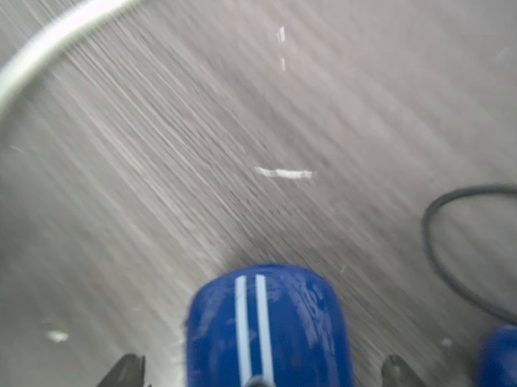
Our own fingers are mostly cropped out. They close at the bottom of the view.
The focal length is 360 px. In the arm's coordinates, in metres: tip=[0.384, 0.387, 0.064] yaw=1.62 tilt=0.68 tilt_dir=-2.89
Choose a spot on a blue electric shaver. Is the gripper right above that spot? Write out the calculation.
Blue electric shaver: at (272, 332)
Where the gripper would land: (284, 357)
Offset right in the picture ≈ -0.005 m
Offset up in the picture ≈ 0.006 m
Picture right, in the arm's axes = (cos(yaw), sin(yaw)) = (cos(1.62), sin(1.62)) = (-0.049, 0.999)
Picture up, in the arm's axes = (-sin(yaw), cos(yaw)) = (-0.999, -0.049)
Move = offset right · picture right + offset up · picture up = -0.005 · (-0.049, 0.999) + 0.006 · (-0.999, -0.049) = (-0.006, -0.005) m
Target = tip + move = (0.384, 0.387) + (-0.006, -0.005) = (0.378, 0.382) m
Length of the move = √((-0.006)² + (-0.005)²) = 0.008 m
Lined up (within 0.02 m)? 0.008 < 0.02, so yes
